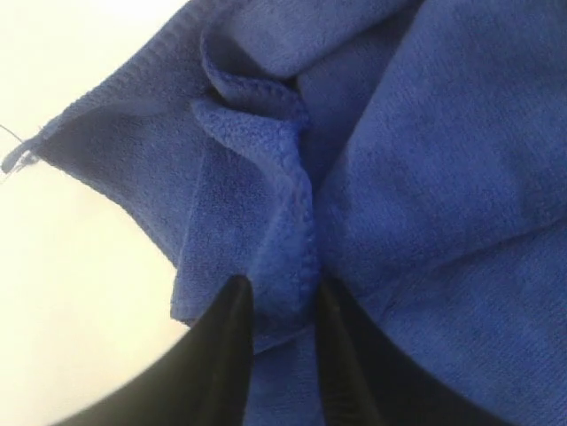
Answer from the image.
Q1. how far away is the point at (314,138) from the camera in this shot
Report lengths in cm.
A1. about 14.6 centimetres

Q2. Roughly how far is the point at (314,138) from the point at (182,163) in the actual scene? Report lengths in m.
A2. about 0.073 metres

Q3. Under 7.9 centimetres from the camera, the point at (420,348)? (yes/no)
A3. no

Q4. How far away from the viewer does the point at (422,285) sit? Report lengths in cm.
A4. about 12.6 centimetres

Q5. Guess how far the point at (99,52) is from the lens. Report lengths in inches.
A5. about 9.2 inches

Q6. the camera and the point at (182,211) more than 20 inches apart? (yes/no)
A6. no

